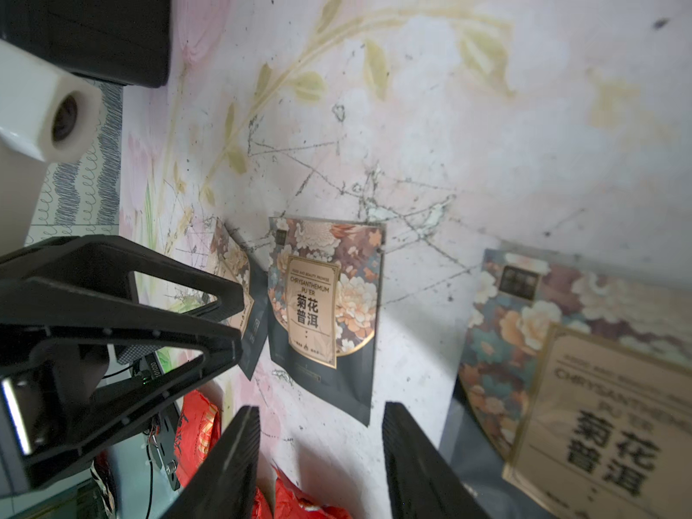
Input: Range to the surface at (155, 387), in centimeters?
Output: 11 centimeters.
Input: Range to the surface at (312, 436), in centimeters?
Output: 17 centimeters.
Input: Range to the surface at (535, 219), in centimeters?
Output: 9 centimeters.
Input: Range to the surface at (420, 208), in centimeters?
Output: 12 centimeters.
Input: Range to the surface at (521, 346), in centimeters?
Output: 10 centimeters.
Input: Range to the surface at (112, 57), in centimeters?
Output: 23 centimeters.
